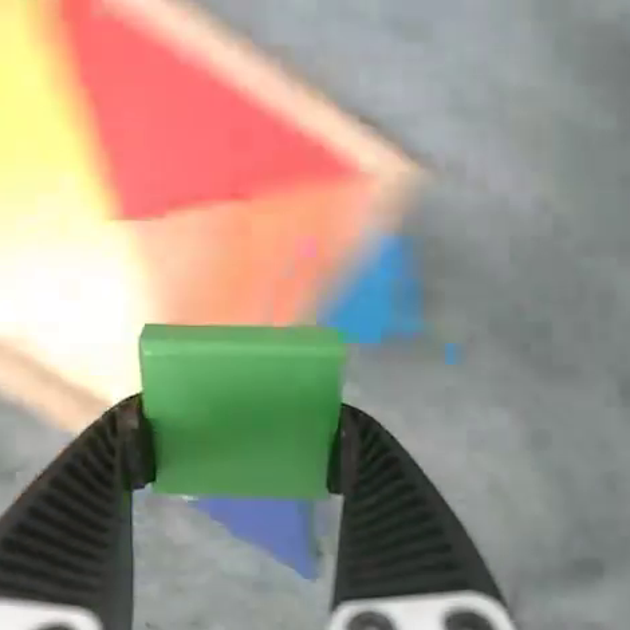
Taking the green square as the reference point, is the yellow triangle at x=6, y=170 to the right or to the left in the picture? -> Left
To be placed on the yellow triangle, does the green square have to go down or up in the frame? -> Up
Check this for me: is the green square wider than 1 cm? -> Yes
